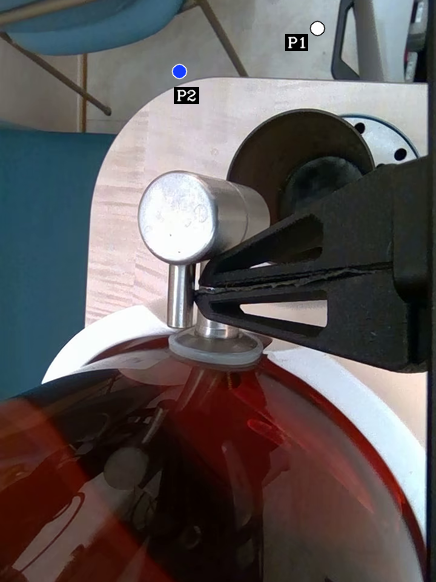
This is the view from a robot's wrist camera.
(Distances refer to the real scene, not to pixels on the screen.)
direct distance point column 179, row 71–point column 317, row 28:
0.388 meters.
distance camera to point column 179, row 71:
1.195 meters.
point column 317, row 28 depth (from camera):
1.060 meters.
